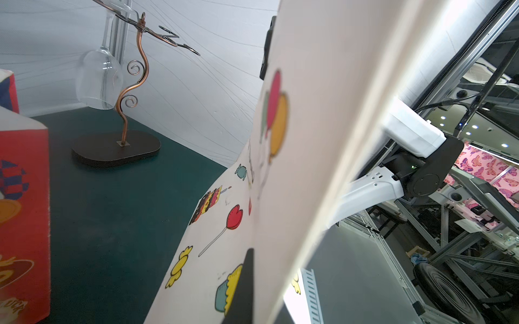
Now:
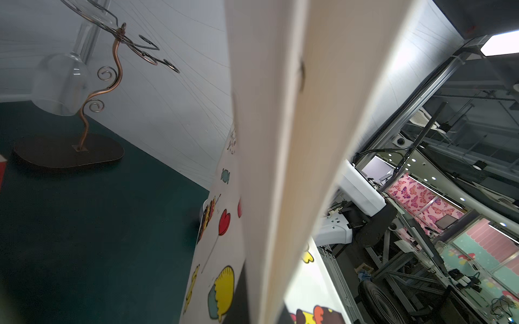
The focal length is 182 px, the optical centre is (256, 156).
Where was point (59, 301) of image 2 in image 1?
[120, 273]
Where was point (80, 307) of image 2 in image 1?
[137, 278]
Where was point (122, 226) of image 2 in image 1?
[166, 209]
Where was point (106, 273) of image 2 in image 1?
[156, 250]
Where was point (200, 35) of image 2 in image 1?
[216, 16]
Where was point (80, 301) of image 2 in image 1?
[137, 273]
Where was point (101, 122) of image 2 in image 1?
[139, 121]
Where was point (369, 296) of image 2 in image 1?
[428, 279]
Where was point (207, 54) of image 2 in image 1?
[225, 35]
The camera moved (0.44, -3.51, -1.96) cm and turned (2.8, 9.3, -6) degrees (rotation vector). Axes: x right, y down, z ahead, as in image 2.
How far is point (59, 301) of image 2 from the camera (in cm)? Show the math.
In image 1: (120, 273)
Lens distortion: small, but non-square pixels can throw off triangulation
Estimated depth ≈ 27.3 cm
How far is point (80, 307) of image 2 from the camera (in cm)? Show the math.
In image 1: (137, 278)
Lens distortion: small, but non-square pixels can throw off triangulation
Estimated depth ≈ 28.2 cm
